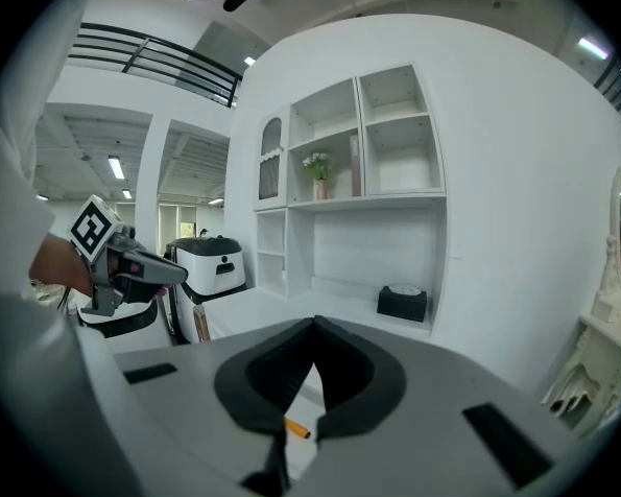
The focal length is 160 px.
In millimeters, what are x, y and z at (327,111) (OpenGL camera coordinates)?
(97, 829, -758)

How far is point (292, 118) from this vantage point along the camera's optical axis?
2.419ft

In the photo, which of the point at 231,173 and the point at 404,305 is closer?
the point at 404,305

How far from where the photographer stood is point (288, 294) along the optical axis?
0.836m

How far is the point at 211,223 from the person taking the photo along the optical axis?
5.383 m

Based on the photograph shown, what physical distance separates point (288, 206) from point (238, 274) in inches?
31.79

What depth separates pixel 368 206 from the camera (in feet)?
2.250

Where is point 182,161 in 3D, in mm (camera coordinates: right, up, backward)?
(-2346, 1556, -2163)

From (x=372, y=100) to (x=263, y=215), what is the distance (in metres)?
0.935

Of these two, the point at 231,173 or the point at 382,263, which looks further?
the point at 231,173

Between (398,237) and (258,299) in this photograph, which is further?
(258,299)

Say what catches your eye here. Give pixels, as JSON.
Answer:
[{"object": "handle", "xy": [295, 428]}]

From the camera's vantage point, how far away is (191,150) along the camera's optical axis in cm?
190.3

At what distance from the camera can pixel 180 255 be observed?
0.978 metres

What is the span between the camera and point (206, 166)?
2569 mm

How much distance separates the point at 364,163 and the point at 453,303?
60.4 cm

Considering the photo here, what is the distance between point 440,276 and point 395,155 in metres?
0.604

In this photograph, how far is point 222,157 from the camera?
229.8 centimetres
